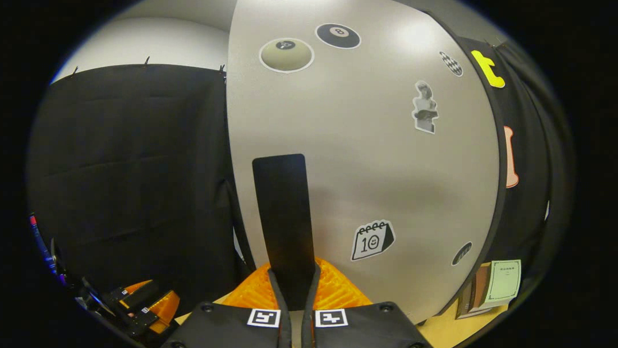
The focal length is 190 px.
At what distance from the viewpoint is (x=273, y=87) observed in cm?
13.9

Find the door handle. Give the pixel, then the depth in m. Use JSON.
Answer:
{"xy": [284, 223], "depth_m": 0.103}

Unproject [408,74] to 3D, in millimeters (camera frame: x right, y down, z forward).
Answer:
(107, -119, 144)

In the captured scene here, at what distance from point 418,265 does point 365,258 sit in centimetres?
7.1

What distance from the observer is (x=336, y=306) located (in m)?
0.07

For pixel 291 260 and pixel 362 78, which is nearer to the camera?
pixel 291 260

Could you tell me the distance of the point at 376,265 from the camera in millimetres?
148

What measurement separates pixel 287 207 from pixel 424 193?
130 millimetres

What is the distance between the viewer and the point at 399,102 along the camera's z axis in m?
0.14

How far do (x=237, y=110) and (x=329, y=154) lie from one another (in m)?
0.09

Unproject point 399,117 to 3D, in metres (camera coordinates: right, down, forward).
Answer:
(0.084, -0.059, 0.145)

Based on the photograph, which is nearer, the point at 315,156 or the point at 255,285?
the point at 255,285

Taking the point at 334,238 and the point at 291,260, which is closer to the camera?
the point at 291,260

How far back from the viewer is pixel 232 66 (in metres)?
0.13

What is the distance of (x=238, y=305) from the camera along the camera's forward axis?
6.6cm

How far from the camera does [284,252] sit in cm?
10.4

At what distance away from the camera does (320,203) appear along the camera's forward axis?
0.14m

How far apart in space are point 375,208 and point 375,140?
0.211 feet
